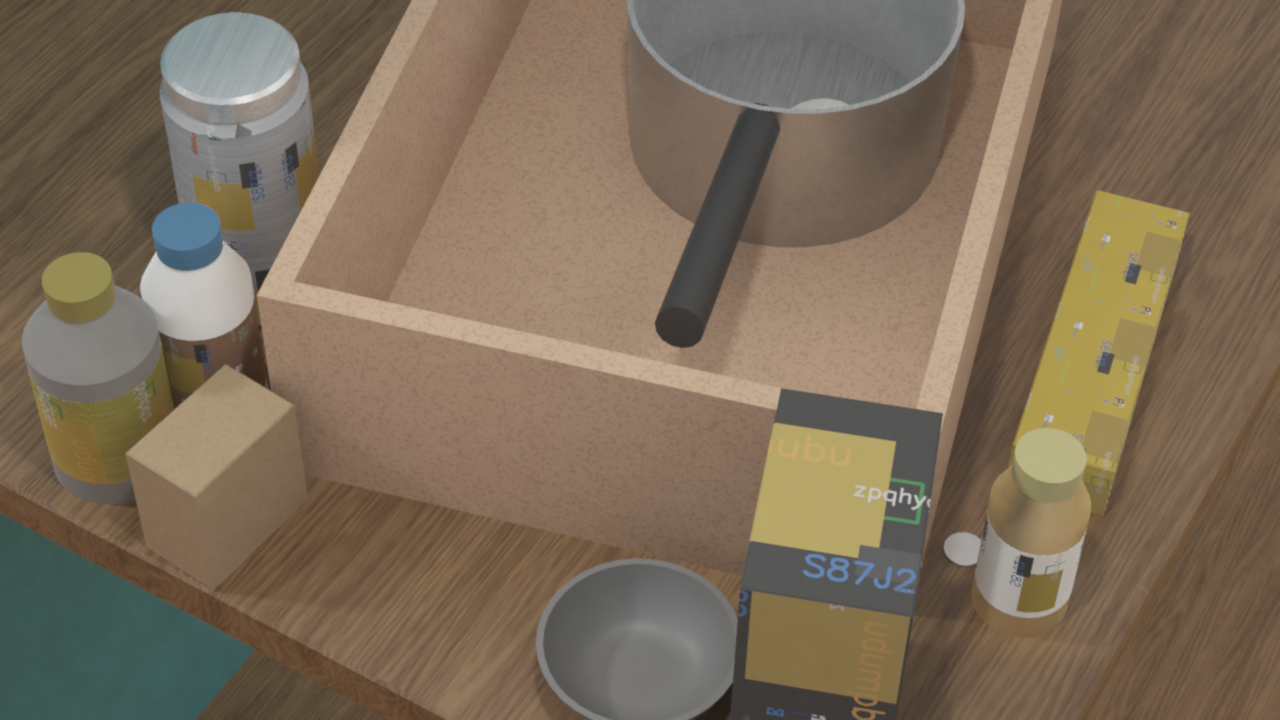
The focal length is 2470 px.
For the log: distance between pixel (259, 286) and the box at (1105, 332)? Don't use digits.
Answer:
forty-one centimetres
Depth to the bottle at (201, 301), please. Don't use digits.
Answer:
one hundred eleven centimetres
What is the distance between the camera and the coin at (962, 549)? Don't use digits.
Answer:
one hundred thirteen centimetres
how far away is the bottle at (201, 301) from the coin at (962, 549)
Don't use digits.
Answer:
thirty-six centimetres
